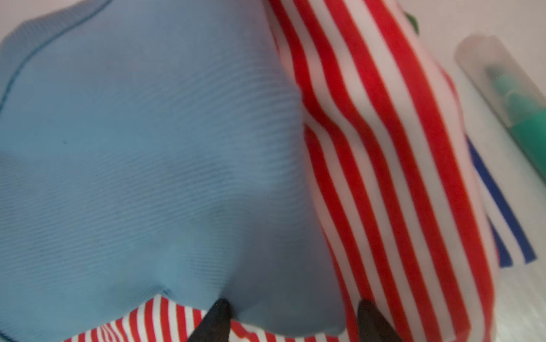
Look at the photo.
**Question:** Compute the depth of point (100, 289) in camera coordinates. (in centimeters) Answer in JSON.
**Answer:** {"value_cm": 11.1}

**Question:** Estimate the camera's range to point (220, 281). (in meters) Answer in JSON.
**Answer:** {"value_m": 0.091}

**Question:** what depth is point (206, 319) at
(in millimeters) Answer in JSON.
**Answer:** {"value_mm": 82}

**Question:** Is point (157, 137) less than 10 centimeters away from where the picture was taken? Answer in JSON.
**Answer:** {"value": true}

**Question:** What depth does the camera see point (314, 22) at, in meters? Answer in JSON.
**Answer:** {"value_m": 0.084}

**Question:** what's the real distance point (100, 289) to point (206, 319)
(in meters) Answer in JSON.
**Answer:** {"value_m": 0.059}

